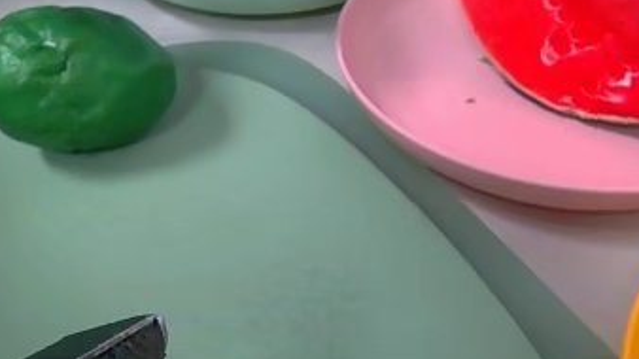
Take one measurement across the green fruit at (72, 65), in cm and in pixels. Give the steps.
Physical size: about 5.1 cm
Endpoints: (68, 152), (76, 8)
Size in the image = sqrt((76 - 68)^2 + (152 - 8)^2) = 144 px
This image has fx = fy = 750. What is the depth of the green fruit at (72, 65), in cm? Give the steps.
Distance from the camera = focal length * physical size / size in the image = 750 * 5.1 / 144 = 26.6 cm
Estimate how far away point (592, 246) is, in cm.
25.3
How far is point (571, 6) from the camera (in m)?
0.28
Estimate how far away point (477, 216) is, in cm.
26.3
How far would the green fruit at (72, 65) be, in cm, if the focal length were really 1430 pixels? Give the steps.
Distance from the camera = focal length * physical size / size in the image = 1430 * 5.1 / 144 = 50.6 cm
